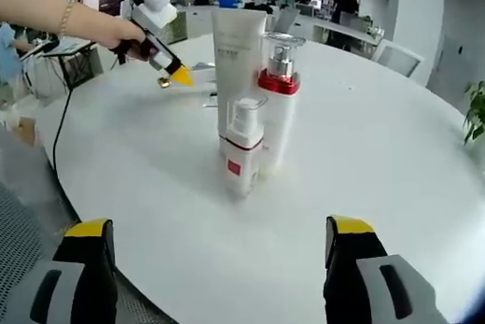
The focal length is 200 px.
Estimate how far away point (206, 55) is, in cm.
64.2
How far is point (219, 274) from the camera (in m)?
0.153
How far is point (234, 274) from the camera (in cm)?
15.2
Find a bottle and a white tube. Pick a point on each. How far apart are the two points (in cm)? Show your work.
Bottle: at (243, 138), depth ≈ 16.5 cm
White tube: at (239, 28), depth ≈ 16.7 cm
Difference in the image plane ≈ 10.4 cm
Depth difference = 16.7 - 16.5 = 0.2 cm
Straight-line distance = sqrt(difference in the image plane^2 + depth difference^2) = sqrt(10.4^2 + 0.2^2) = 10.4 cm
